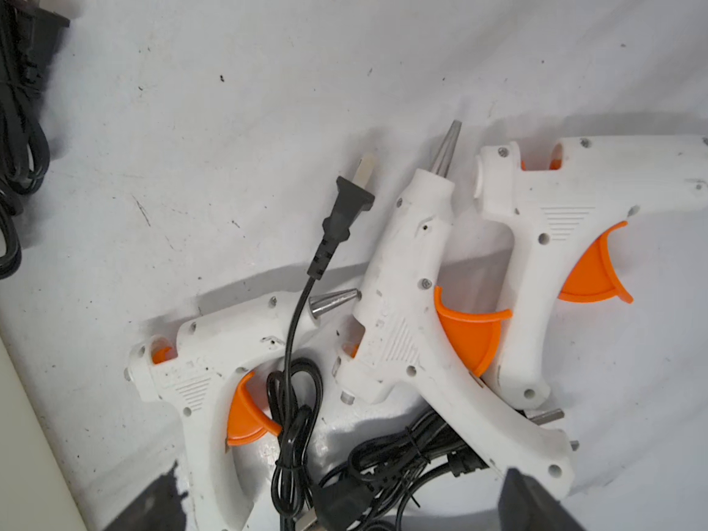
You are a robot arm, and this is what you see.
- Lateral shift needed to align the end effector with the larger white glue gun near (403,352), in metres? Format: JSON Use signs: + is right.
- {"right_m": 0.024}
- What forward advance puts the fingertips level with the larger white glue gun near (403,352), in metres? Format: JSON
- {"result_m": 0.086}
